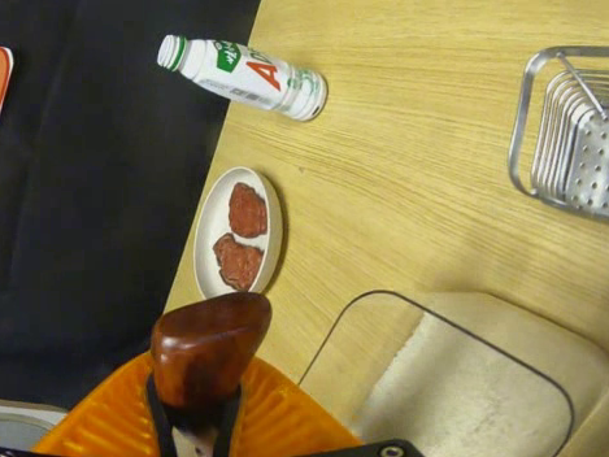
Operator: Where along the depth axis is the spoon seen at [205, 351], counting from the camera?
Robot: 9.5 cm
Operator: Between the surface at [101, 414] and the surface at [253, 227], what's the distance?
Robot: 44.1 cm
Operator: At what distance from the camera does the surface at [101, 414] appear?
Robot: 9.2 cm
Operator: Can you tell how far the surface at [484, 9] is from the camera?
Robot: 27.0 cm
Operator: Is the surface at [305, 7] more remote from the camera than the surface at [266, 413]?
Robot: yes
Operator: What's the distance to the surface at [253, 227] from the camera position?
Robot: 52.9 cm
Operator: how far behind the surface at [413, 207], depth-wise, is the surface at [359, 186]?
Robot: 5.8 cm
